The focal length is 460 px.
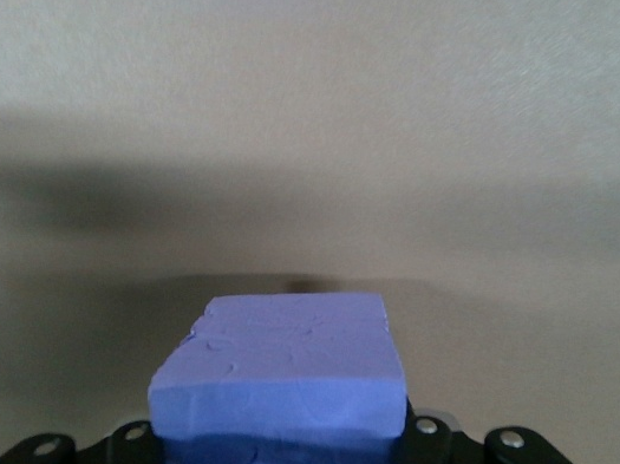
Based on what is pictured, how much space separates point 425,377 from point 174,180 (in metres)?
0.142

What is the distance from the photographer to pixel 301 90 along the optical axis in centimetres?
18.5

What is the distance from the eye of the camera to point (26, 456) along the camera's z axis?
105 millimetres

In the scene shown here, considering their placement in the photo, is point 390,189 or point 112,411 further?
point 112,411

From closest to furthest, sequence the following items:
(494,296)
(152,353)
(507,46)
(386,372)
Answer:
(386,372) < (507,46) < (494,296) < (152,353)

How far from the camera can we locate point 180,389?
109 millimetres

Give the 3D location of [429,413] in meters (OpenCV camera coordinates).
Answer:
(0.055, 0.083, 0.210)

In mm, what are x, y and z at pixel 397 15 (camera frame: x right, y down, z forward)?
(34, -85, 175)

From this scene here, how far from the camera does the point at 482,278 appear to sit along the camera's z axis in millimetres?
194

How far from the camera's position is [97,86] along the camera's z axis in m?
0.193

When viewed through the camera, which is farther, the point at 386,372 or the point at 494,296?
the point at 494,296

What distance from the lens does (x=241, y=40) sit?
0.600ft

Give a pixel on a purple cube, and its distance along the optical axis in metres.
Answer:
(280, 384), 0.107 metres

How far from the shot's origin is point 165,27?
185 mm

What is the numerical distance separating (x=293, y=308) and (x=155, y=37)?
0.125m

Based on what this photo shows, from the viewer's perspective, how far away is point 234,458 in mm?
111

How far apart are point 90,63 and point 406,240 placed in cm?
15.3

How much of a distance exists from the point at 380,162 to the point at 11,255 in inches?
6.82
